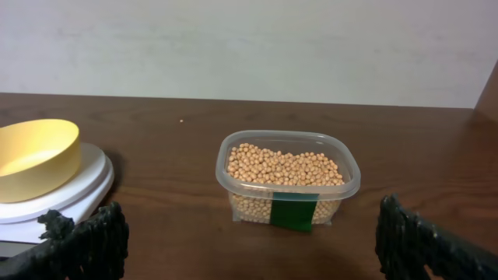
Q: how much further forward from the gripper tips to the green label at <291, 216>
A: 14.7cm
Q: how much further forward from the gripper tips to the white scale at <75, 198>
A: 15.9cm
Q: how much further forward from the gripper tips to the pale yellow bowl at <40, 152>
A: 21.7cm
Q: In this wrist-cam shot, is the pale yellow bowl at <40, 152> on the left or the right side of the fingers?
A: Left
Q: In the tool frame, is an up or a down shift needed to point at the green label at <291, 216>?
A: Down
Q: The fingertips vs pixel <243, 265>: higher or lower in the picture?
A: Higher
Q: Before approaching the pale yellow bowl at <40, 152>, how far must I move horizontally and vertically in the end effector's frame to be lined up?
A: 27.2cm to the left; 8.2cm down
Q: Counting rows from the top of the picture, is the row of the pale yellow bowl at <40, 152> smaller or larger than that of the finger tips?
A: Smaller
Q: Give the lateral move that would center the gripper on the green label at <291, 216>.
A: 4.9cm to the right
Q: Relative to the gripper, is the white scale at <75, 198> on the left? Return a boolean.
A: True
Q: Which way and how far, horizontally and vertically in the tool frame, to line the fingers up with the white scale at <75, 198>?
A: 19.8cm to the left; 11.1cm down
